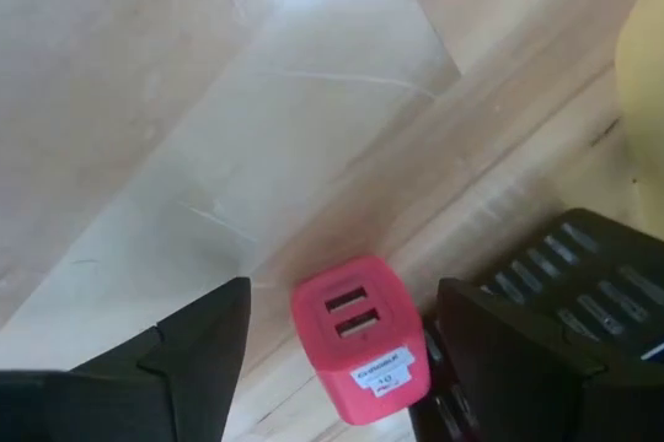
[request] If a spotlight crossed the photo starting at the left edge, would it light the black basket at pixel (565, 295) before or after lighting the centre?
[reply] After.
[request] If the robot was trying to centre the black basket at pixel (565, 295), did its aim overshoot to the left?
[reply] Yes.
